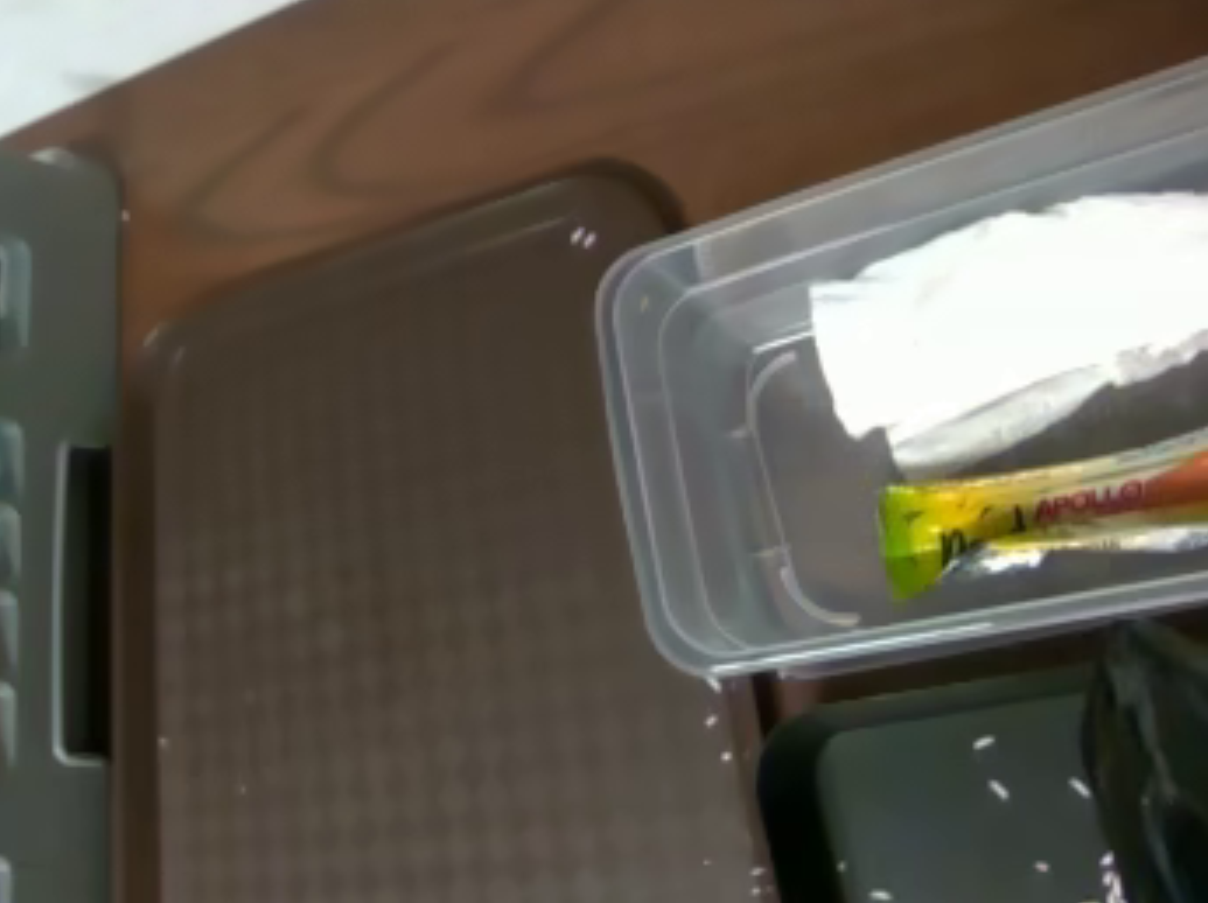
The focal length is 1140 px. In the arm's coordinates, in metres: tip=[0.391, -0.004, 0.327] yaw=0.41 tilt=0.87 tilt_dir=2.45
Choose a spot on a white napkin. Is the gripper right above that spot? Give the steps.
White napkin: at (1069, 299)
Spot straight below the gripper: (994, 690)
Offset right in the picture ≈ 0.040 m
Offset up in the picture ≈ 0.120 m
Picture right, in the arm's axes = (cos(yaw), sin(yaw)) = (cos(0.41), sin(0.41)) = (0.917, 0.399)
Picture up, in the arm's axes = (-sin(yaw), cos(yaw)) = (-0.399, 0.917)
Move = offset right × picture right + offset up × picture up = 0.040 × (0.917, 0.399) + 0.120 × (-0.399, 0.917) = (-0.011, 0.126) m
Target = tip + move = (0.391, -0.004) + (-0.011, 0.126) = (0.380, 0.122) m
Length of the move = √((-0.011)² + 0.126²) = 0.126 m
Lined up (within 0.02 m)? 0.126 ≥ 0.02, so no
